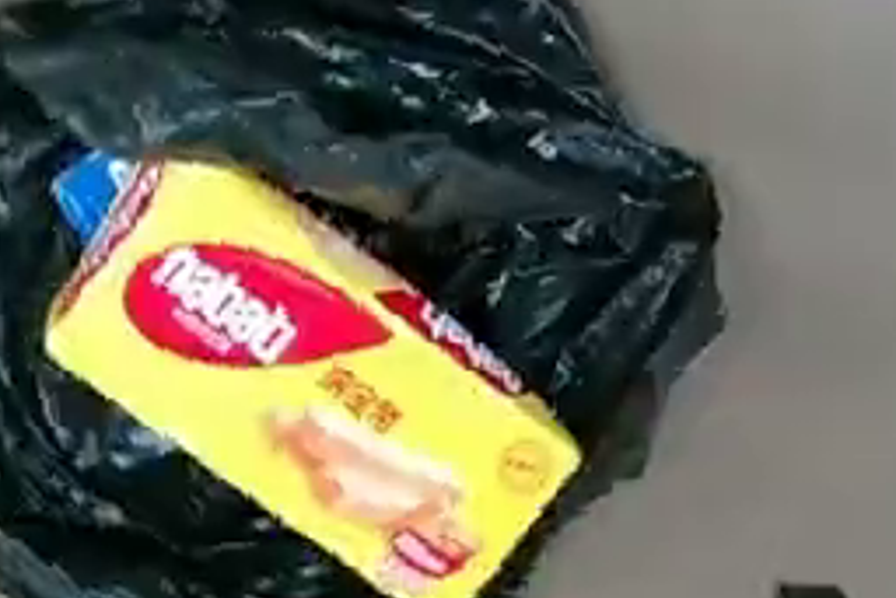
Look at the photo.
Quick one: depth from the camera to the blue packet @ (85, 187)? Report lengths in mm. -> Somewhere near 541 mm.
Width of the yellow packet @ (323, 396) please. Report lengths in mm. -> 104 mm wide.
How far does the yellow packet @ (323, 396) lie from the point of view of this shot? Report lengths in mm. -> It's about 533 mm away.
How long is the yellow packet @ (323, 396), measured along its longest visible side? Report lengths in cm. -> It measures roughly 21.0 cm.
